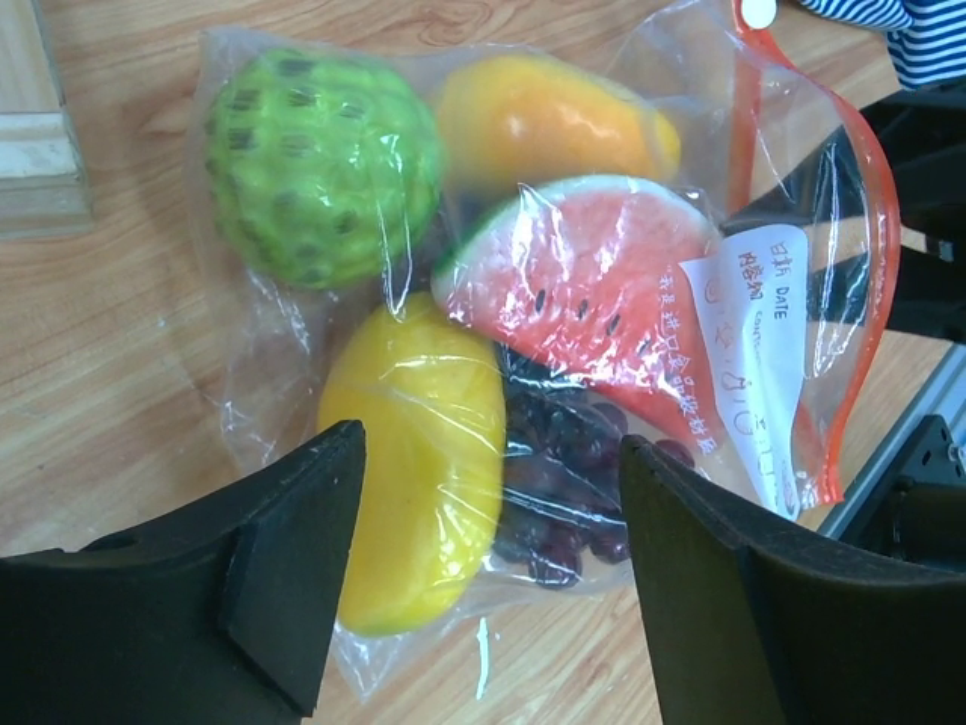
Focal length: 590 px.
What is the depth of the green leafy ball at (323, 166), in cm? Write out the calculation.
Actual size ~ 6.9 cm
Endpoints: (323, 53), (323, 287)
Size in the image = 287 - 53 = 234 px
Distance from the camera = focal length * actual size / size in the image = 590 * 6.9 / 234 = 17.4 cm
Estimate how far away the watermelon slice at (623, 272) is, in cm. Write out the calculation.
Actual size ~ 7.2 cm
Endpoints: (569, 375), (668, 190)
Size in the image = sqrt((668 - 569)**2 + (375 - 190)**2) = 210 px
Distance from the camera = focal length * actual size / size in the image = 590 * 7.2 / 210 = 20.2 cm
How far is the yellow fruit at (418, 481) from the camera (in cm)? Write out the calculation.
Actual size ~ 9.6 cm
Endpoints: (399, 320), (435, 618)
Size in the image = sqrt((435 - 399)**2 + (618 - 320)**2) = 300 px
Distance from the camera = focal length * actual size / size in the image = 590 * 9.6 / 300 = 18.9 cm
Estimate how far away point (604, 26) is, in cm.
32.3
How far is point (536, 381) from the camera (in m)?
0.200
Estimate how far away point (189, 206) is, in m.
0.212
